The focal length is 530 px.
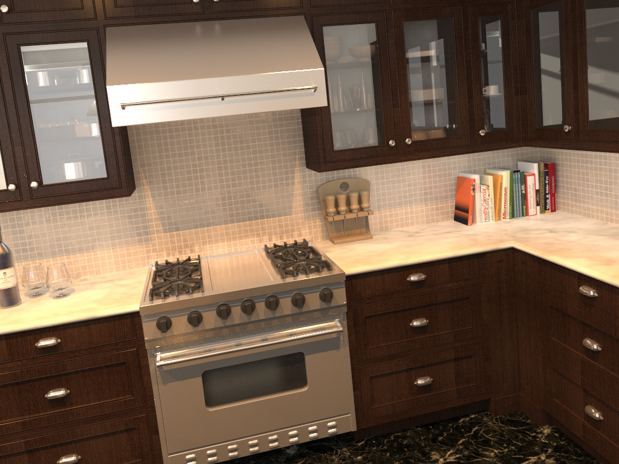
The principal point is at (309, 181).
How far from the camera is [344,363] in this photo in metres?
2.54

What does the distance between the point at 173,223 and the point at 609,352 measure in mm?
2134

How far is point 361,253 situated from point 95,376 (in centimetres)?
136

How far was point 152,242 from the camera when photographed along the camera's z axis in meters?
2.88

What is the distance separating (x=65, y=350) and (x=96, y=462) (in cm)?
54

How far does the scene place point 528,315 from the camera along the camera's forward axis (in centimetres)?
264

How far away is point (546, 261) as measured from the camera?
246cm

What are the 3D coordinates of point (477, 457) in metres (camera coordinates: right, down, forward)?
(0.78, 1.28, 2.47)

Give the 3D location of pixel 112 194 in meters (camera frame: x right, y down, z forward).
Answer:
(-0.93, 0.06, 2.53)

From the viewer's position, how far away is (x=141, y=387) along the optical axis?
7.71 feet

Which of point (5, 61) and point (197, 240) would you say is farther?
point (197, 240)

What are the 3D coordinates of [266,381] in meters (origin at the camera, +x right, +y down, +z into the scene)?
(-0.20, 0.93, 2.48)

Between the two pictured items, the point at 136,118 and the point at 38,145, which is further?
the point at 38,145

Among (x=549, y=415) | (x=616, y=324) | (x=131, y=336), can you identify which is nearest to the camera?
(x=616, y=324)

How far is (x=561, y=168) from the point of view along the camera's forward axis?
10.4 feet

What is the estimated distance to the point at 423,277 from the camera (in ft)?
8.47

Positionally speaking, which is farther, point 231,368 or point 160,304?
point 231,368

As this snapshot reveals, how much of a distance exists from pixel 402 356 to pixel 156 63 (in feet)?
5.91

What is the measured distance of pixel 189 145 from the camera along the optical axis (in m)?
2.87

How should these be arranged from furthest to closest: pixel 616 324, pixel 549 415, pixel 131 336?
1. pixel 549 415
2. pixel 131 336
3. pixel 616 324

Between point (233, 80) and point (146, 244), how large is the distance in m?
1.11

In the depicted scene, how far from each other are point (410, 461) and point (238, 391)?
0.86 metres

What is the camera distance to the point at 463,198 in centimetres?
315
